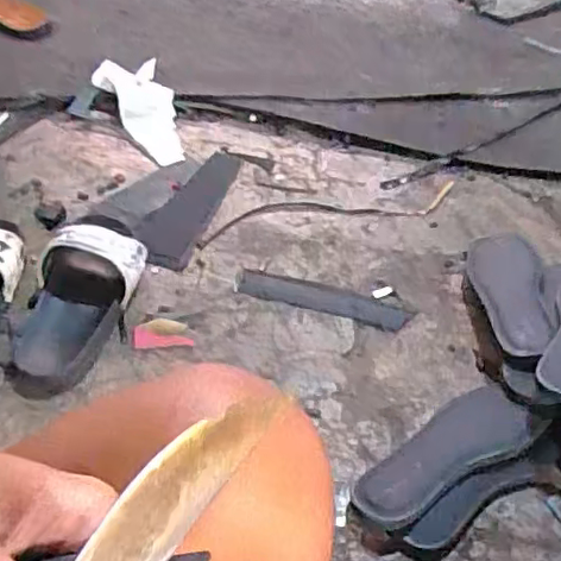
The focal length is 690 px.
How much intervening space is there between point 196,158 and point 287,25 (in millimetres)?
398

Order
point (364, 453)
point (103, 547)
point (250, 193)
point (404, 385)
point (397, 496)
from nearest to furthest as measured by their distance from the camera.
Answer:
point (103, 547) → point (397, 496) → point (364, 453) → point (404, 385) → point (250, 193)

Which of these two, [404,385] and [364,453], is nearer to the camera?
[364,453]

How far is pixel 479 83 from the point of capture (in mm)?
1257

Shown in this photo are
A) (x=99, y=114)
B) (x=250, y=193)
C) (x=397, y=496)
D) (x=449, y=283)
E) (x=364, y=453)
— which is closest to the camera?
(x=397, y=496)

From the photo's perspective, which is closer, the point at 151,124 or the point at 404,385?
the point at 404,385

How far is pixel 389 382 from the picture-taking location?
77.9 cm

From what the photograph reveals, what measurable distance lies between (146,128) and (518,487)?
0.765m

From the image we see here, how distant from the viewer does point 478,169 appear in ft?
3.634

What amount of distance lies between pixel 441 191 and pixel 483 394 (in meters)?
0.403

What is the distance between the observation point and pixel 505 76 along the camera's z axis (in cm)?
127.2

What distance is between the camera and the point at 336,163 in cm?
110.0

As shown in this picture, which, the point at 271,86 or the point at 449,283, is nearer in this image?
the point at 449,283

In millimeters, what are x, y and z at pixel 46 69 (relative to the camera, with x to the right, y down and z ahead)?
(-374, -341, 1174)

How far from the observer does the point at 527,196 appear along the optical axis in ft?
3.482

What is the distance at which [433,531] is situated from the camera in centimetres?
61.4

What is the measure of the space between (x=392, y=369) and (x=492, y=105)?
642 mm

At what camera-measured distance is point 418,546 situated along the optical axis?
0.608m

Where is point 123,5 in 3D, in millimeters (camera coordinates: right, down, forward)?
(-303, -537, 1404)

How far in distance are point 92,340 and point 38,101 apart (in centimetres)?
50.7

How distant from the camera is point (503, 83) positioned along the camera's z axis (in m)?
1.255

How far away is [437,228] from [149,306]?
43.1 cm

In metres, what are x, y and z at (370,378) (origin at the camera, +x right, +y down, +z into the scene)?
(0.104, 0.113, 0.782)
